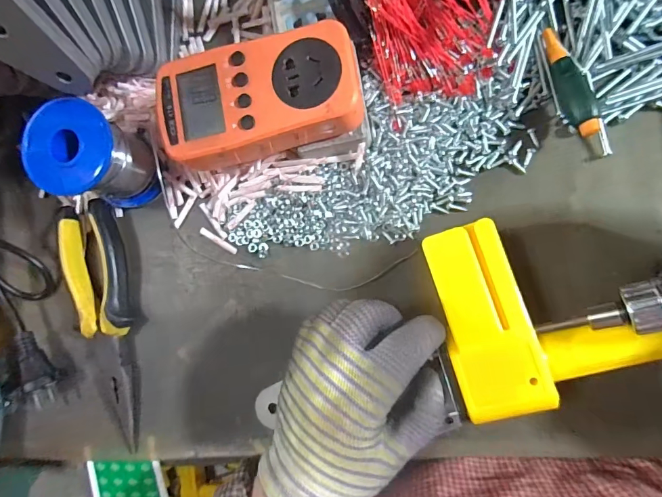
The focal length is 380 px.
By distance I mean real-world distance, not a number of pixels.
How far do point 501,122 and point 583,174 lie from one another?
0.211 feet

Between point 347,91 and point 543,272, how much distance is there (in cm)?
17.4

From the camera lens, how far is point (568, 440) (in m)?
0.248

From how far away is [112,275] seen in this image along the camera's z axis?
0.942 ft

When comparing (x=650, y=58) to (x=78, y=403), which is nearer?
(x=650, y=58)

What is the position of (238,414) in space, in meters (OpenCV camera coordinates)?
(-0.068, 0.122, 0.283)

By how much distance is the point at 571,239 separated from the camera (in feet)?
0.840

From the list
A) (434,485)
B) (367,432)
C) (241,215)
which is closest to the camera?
(367,432)

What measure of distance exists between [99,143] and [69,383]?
191 mm

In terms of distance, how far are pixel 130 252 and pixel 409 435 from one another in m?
0.241

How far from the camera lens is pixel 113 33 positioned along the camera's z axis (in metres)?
0.249

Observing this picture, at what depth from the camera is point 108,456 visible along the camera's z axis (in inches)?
11.72

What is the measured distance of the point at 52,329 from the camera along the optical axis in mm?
315

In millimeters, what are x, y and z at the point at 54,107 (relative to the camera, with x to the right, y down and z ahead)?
(-180, -92, 249)

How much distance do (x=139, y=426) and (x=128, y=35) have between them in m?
0.283

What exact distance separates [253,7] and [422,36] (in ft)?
0.450

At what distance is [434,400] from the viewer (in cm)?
21.2

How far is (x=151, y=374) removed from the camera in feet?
0.970

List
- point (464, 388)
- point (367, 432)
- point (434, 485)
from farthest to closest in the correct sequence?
point (434, 485) → point (464, 388) → point (367, 432)

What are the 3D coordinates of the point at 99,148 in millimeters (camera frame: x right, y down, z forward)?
(-151, -65, 249)

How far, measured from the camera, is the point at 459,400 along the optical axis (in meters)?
0.213
